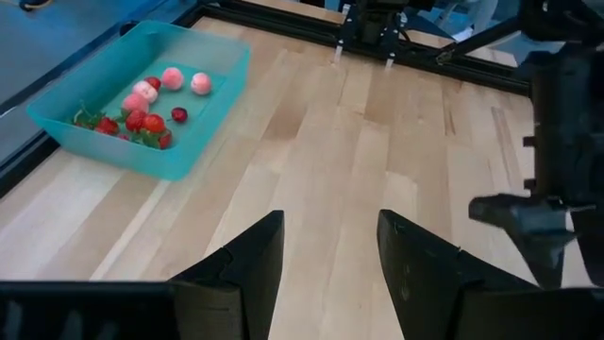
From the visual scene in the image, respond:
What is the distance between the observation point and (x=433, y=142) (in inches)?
19.35

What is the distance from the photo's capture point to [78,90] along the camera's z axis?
1.314ft

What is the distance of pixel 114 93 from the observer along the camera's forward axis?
46.2cm

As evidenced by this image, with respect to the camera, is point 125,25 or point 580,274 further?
point 125,25

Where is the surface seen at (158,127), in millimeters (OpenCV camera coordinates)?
(-184, -58, 381)

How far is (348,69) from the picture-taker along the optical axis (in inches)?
23.45

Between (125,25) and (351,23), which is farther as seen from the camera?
(351,23)

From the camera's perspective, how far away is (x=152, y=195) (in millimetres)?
369

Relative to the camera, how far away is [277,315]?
30.1cm

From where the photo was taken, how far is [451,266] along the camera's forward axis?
0.216 ft

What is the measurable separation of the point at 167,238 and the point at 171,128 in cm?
17.6

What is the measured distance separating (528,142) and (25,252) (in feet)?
1.67

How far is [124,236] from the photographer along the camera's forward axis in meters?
0.33

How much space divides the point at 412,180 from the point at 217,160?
274 millimetres

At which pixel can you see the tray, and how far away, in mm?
(203, 127), 399 mm

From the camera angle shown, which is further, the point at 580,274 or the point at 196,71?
the point at 196,71

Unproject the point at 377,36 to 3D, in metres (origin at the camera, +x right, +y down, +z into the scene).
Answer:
(0.147, -0.275, 0.610)

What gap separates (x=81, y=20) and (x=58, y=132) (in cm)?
259.5
